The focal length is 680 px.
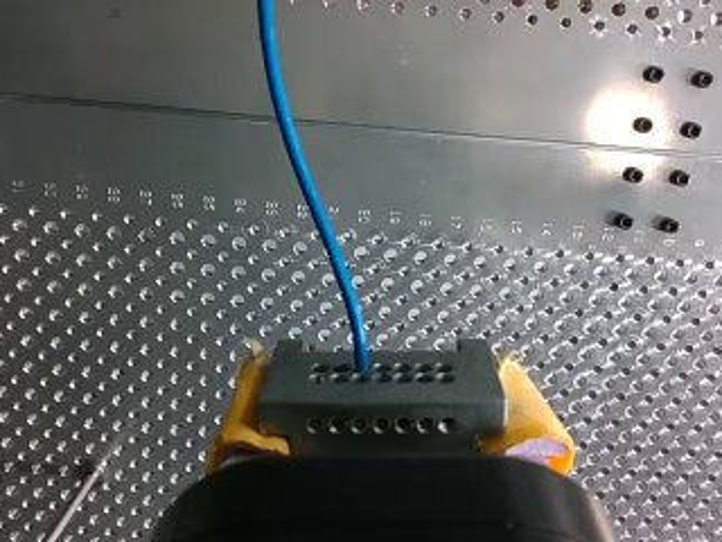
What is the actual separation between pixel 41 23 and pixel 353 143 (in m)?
0.196

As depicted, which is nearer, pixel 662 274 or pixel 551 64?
pixel 551 64

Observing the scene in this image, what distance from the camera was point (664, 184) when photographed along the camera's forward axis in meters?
0.433

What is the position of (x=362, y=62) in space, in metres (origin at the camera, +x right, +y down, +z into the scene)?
(0.001, -0.126, 0.414)

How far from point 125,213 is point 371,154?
16.2cm

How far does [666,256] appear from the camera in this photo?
44.7 centimetres

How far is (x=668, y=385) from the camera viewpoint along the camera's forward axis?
0.476m

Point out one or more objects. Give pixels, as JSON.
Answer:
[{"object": "blue cable", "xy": [307, 193]}, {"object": "connector", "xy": [382, 391]}]

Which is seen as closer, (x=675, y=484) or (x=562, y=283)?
(x=562, y=283)

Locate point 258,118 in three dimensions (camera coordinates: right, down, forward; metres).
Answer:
(-0.064, -0.095, 0.427)

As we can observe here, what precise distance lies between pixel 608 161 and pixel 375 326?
184 mm

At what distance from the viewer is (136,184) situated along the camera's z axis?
43.6cm

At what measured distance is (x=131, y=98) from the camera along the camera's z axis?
1.380ft

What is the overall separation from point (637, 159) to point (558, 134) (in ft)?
0.175

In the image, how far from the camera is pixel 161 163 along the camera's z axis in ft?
1.418

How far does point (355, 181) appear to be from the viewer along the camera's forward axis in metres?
0.434

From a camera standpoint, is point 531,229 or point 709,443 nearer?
point 531,229

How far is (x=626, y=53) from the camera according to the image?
0.411 meters
